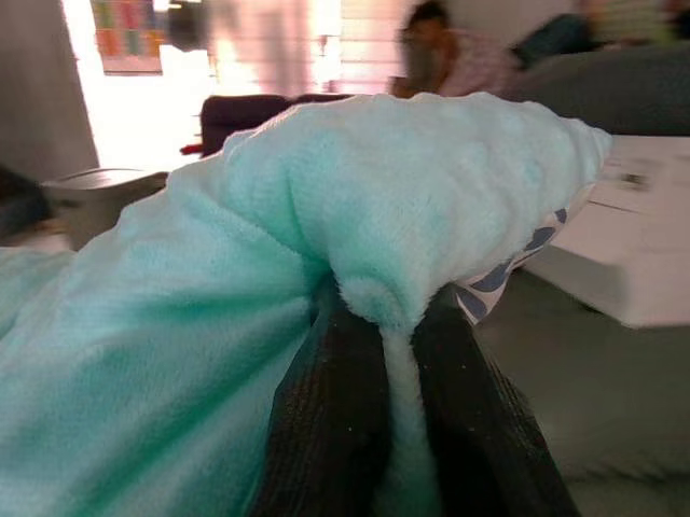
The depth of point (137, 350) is 3.2in.
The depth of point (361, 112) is 3.8in.
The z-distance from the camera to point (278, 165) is 3.5in.
